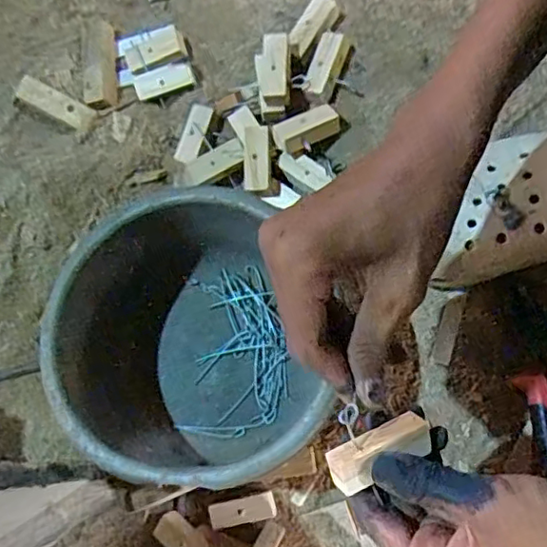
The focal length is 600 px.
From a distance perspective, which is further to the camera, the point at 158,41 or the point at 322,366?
the point at 158,41

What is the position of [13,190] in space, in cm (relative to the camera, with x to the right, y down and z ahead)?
(-23.6, -6.9, 58.1)

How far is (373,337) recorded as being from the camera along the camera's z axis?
0.953 ft

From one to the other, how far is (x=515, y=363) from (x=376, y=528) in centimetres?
23.7

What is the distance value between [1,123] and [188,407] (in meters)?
0.329

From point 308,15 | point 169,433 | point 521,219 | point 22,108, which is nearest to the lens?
point 521,219

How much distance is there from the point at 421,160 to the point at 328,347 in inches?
3.76

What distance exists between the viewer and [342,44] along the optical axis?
526 millimetres

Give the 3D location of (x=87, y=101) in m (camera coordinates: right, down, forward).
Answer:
(-0.166, -0.147, 0.582)

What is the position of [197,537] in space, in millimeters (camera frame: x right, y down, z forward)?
(-59, 208, 443)

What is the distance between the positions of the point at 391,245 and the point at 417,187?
0.093 ft

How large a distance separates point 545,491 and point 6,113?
0.565 meters

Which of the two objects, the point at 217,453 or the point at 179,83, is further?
the point at 179,83

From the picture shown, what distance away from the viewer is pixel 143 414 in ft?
1.524

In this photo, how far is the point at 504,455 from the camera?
44.4cm

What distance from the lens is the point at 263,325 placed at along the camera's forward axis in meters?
0.488

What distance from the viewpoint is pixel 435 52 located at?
52.9 centimetres

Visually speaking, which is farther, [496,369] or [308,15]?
[308,15]

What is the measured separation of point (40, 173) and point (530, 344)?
17.96 inches

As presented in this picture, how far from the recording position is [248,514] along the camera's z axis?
450 millimetres

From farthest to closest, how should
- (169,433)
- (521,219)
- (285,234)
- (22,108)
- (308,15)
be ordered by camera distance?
1. (22,108)
2. (308,15)
3. (169,433)
4. (521,219)
5. (285,234)

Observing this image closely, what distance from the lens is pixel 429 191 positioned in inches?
11.04

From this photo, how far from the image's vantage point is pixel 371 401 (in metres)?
0.288
